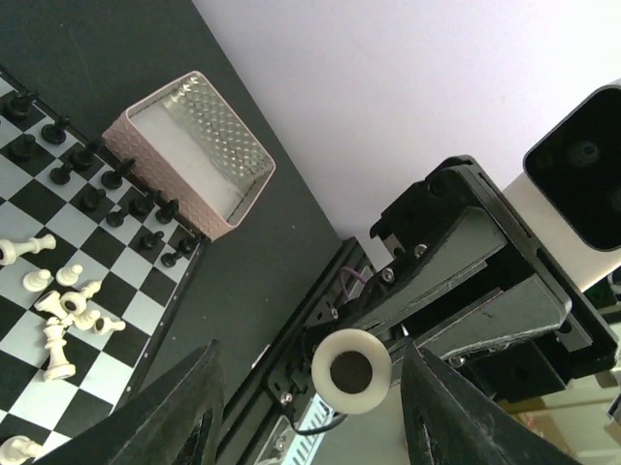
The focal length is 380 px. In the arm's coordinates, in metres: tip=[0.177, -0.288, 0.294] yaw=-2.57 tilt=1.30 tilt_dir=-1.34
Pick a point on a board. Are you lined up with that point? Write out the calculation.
Board: pixel (50, 412)
Where the gripper would land if lowered straight down: (314, 366)
Error right in the picture ≈ 0.025 m (measured in the arm's xy plane; from this camera angle, the point appears left of the landing spot)
Error up in the picture ≈ 0.037 m (measured in the arm's xy plane; from this camera angle, the point appears below the landing spot)
Picture right, in the arm's axes = (cos(yaw), sin(yaw)) = (cos(-2.57), sin(-2.57)) = (-0.841, -0.541)
Picture up, in the arm's axes = (-sin(yaw), cos(yaw)) = (0.541, -0.841)
Move = error right · picture right + error up · picture up = 0.025 · (-0.841, -0.541) + 0.037 · (0.541, -0.841) = (-0.001, -0.045) m
Goal = tip + move = (0.177, -0.288) + (-0.001, -0.045) = (0.176, -0.333) m
Length of the move = √((-0.001)² + (-0.045)²) = 0.045 m
Lined up (within 0.02 m)? 0.045 ≥ 0.02, so no
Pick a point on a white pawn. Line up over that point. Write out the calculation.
White pawn: pixel (35, 281)
Where the gripper would land if lowered straight down: (314, 366)
Error right in the picture ≈ -0.025 m
Error up in the picture ≈ 0.120 m
Picture right, in the arm's axes = (cos(yaw), sin(yaw)) = (cos(-2.57), sin(-2.57)) = (-0.841, -0.541)
Picture up, in the arm's axes = (-sin(yaw), cos(yaw)) = (0.541, -0.841)
Move = error right · picture right + error up · picture up = -0.025 · (-0.841, -0.541) + 0.120 · (0.541, -0.841) = (0.086, -0.087) m
Goal = tip + move = (0.177, -0.288) + (0.086, -0.087) = (0.263, -0.375) m
Length of the move = √(0.086² + (-0.087)²) = 0.122 m
Lined up before the move (within 0.02 m)? 0.122 ≥ 0.02, so no
